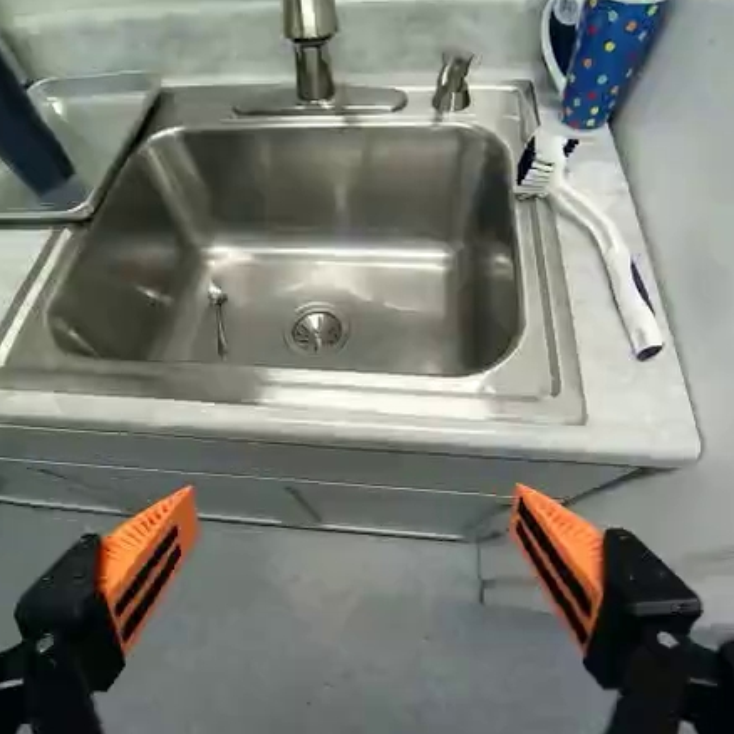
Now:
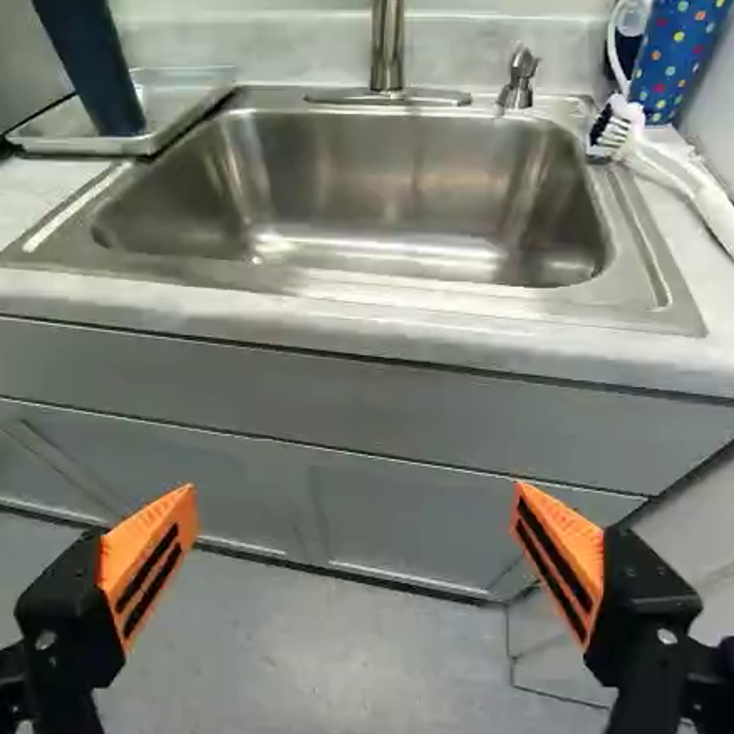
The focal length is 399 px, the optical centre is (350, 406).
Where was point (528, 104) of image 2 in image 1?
[465, 103]
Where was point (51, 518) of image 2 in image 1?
[67, 509]
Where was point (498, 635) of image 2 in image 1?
[471, 565]
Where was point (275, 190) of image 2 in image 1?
[219, 202]
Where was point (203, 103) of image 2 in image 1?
[127, 139]
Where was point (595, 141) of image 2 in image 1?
[521, 181]
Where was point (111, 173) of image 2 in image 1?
[53, 247]
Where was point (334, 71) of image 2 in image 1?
[259, 65]
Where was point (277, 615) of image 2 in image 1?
[283, 568]
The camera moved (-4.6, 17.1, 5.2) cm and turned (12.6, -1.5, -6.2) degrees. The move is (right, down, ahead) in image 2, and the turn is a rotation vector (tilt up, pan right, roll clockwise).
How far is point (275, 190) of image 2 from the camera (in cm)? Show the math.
In image 1: (219, 202)
Lens distortion: small
With the camera's turn undone = (219, 202) rotated by (-12.6, 1.5, 6.2) degrees = (257, 293)
Parallax in y = 293 - 190 = 103 px
Pixels from centre = 293 - 406 = -113 px
Depth = (focal length · move down - pixels from centre · move ahead) / parallax = (399 · 17.1 - (-113) · 5.2) / 103 = (6822.9 - (-587.6)) / 103 = 7410.5 / 103 = 71.9 cm
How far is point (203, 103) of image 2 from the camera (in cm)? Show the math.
In image 1: (127, 139)
Lens distortion: small
With the camera's turn undone = (127, 139) rotated by (-12.6, 1.5, 6.2) degrees = (186, 235)
Parallax in y = 235 - 103 = 132 px
Pixels from centre = 235 - 406 = -171 px
Depth = (focal length · move down - pixels from centre · move ahead) / parallax = (399 · 17.1 - (-171) · 5.2) / 132 = (6822.9 - (-889.2)) / 132 = 7712.1 / 132 = 58.4 cm
